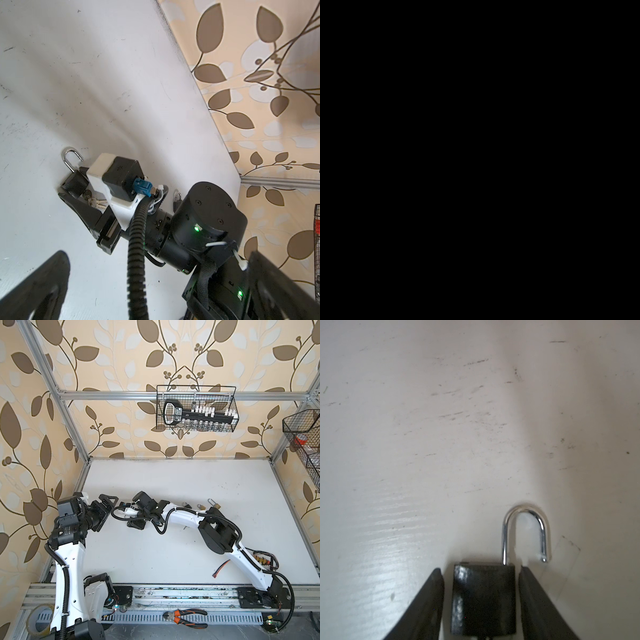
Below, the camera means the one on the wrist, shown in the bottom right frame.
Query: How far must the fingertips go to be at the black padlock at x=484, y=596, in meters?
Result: Estimated at 0.009 meters.
